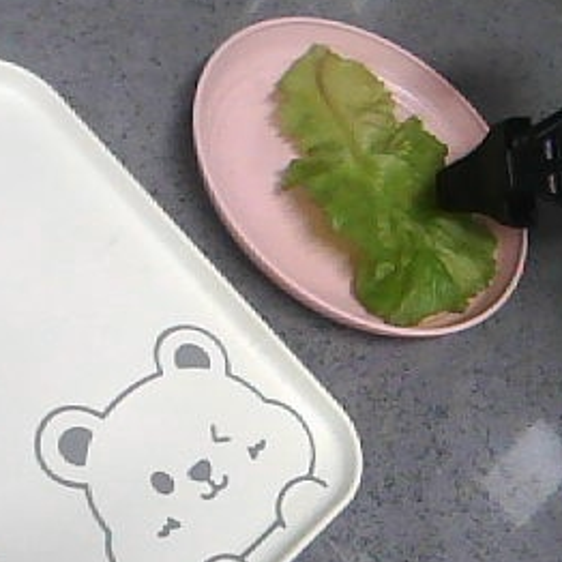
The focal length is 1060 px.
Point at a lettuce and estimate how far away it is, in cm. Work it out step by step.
Position in the image: (365, 166)
Edges: (295, 63), (459, 310)
Span in pixels = √((459 − 295)² + (310 − 63)²) = 296 px
Actual span ≈ 16.3 cm
Distance from the camera = focal length × actual span ÷ span in pixels = 1060 × 16.3 ÷ 296 = 58.4 cm
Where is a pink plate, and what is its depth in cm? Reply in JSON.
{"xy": [243, 149], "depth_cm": 54.3}
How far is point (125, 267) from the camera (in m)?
0.481
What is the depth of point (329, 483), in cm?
47.8
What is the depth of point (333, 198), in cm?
54.1
